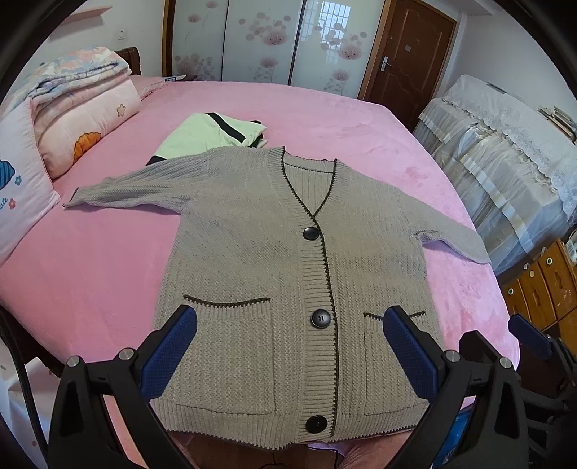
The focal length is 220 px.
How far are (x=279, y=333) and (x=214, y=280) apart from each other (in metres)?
0.133

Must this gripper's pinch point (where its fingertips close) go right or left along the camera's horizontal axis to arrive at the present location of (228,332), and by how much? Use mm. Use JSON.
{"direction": "left", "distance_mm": 84}

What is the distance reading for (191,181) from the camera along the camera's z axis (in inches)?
18.55

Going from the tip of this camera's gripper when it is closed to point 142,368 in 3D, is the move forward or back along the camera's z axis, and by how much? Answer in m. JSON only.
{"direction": "back", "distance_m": 0.073}

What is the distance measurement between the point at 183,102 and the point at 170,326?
1237 millimetres

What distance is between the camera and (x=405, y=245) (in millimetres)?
443

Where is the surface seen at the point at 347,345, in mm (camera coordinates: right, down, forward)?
(89, 151, 301)

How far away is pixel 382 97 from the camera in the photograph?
7.312 ft

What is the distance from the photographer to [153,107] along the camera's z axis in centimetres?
85.9

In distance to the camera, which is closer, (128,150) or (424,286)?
(424,286)

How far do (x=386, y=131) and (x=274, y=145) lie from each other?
666 millimetres

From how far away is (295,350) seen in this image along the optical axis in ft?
0.938

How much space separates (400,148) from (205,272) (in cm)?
90.8

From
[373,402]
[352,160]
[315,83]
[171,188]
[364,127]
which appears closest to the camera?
[373,402]

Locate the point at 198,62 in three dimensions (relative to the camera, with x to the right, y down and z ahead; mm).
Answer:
(-925, -1891, 1587)

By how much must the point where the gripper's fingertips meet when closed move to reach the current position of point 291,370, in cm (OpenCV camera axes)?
(0.5, 13.7, 13.9)

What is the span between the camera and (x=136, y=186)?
43.1cm

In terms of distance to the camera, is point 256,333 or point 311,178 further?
point 311,178

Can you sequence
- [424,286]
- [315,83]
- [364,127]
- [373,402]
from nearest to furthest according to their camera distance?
1. [373,402]
2. [424,286]
3. [364,127]
4. [315,83]

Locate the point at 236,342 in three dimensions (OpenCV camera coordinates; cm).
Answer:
(-7.2, 13.7, 28.6)

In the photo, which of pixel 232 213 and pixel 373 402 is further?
pixel 232 213

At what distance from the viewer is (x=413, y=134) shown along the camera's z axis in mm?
1694

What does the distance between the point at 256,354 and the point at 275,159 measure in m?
0.465

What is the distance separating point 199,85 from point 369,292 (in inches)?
64.00

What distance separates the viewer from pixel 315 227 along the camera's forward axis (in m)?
0.433

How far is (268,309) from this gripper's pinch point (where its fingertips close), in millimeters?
197

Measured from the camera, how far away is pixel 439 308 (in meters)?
0.364
